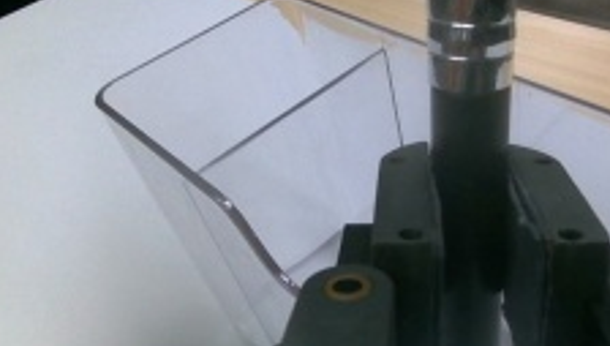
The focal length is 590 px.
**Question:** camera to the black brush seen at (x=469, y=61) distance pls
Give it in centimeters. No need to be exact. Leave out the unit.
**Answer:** 7

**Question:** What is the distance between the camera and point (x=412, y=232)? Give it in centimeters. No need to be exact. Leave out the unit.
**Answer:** 7

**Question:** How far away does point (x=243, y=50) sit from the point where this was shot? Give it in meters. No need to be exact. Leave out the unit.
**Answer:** 0.17

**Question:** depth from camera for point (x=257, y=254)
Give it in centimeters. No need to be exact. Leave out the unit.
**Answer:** 12

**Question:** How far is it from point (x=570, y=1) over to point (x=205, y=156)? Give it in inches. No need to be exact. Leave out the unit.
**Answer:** 66

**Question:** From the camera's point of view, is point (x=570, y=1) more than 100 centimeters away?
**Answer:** Yep

